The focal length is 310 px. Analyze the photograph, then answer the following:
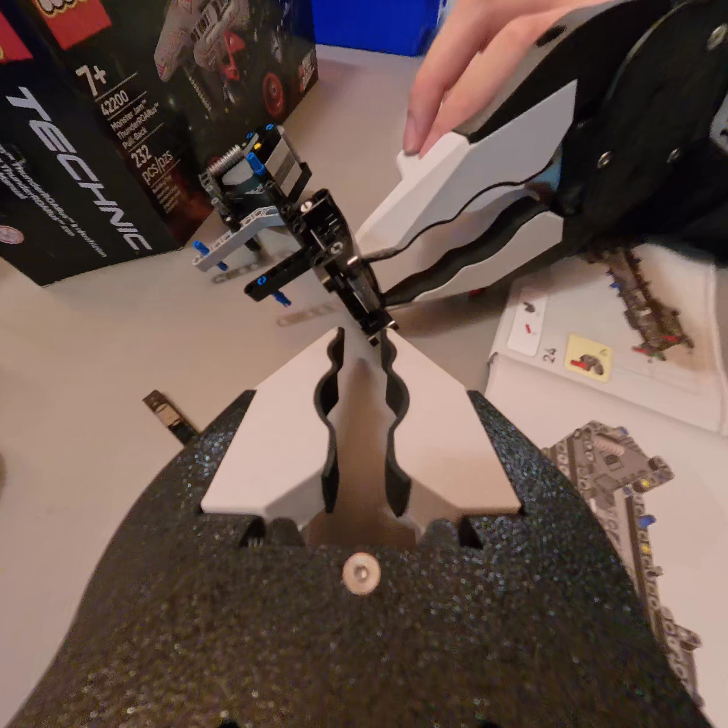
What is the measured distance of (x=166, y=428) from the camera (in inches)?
6.38

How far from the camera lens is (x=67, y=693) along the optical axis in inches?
1.62

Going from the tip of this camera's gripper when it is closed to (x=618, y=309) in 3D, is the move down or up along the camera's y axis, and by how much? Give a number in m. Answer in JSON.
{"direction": "up", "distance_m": 0.021}

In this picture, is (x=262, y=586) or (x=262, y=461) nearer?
(x=262, y=586)

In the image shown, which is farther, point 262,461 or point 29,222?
point 29,222

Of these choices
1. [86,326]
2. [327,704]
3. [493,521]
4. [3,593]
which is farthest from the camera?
[86,326]

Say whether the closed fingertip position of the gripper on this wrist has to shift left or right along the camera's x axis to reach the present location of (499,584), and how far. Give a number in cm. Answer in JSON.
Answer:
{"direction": "right", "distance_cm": 2.2}

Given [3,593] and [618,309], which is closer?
[3,593]

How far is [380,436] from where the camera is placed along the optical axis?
0.16 m

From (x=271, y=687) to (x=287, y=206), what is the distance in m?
0.15

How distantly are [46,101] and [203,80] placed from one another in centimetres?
9.4

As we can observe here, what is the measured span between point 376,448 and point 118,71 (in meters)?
0.23

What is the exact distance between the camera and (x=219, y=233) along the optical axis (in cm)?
22.6

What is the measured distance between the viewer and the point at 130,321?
19.1 centimetres

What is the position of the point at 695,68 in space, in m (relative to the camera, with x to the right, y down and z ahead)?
(0.122, -0.108, 0.112)

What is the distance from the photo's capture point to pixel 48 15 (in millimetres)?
121

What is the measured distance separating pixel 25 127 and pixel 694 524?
0.34 m

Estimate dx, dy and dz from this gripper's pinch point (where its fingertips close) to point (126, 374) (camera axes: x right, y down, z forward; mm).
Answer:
(-136, 21, 22)

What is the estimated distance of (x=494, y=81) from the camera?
122 millimetres

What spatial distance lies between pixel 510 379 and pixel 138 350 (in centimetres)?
21.1

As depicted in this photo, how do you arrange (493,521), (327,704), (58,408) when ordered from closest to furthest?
1. (327,704)
2. (493,521)
3. (58,408)

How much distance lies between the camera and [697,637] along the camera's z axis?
12.3cm

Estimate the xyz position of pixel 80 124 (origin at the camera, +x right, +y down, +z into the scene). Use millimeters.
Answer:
(-135, -114, 146)

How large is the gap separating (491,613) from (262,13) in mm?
356

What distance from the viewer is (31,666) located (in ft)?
0.39

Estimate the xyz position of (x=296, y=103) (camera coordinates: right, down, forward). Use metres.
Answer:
(-0.066, -0.255, 0.299)

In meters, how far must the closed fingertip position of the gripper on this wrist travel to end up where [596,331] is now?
0.15
